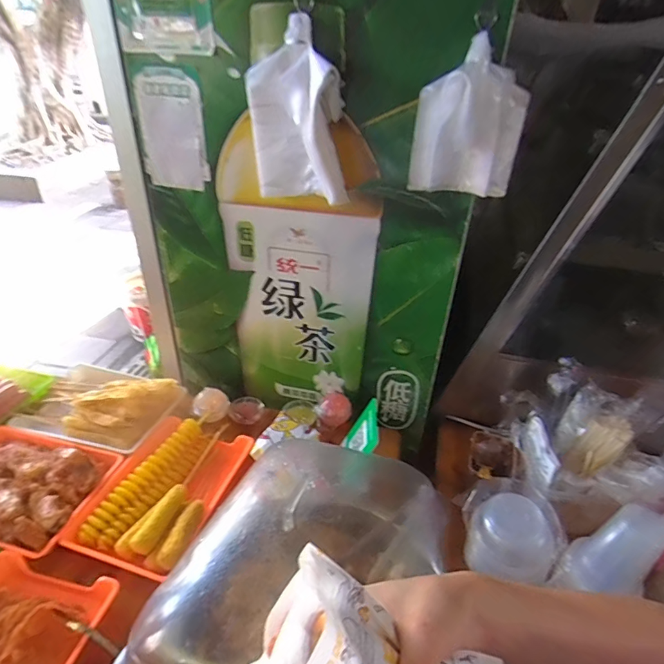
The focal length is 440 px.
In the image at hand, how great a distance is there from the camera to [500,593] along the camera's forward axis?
11.82 inches

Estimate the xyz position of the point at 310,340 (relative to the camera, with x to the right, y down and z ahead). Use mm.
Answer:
(-46, 17, 929)

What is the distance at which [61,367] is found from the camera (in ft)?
7.50

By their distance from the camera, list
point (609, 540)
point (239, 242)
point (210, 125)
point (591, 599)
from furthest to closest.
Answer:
point (239, 242) > point (210, 125) > point (609, 540) > point (591, 599)

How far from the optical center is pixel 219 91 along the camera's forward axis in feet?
2.35

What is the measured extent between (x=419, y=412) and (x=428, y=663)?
738mm

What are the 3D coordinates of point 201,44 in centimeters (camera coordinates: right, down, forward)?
(-20.6, -45.2, 68.4)

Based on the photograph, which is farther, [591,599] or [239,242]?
[239,242]

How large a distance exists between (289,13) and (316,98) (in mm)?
142

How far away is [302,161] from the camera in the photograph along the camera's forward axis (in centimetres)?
72.3

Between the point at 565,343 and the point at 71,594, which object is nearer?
the point at 71,594

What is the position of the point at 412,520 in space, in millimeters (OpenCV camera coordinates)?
(121, 283, 654)

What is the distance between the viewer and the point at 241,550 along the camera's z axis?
0.50 meters

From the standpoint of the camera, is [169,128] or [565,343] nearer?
[169,128]

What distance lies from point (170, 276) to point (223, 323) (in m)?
0.15

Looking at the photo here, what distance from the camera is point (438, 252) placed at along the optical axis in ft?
2.52

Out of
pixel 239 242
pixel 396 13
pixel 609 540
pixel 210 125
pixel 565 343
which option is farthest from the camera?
pixel 565 343

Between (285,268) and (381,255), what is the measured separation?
193mm

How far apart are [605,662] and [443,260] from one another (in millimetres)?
598

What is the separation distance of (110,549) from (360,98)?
0.83 metres

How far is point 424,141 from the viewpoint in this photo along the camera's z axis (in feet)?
2.17

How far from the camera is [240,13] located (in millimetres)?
656

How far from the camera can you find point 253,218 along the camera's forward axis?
2.671ft
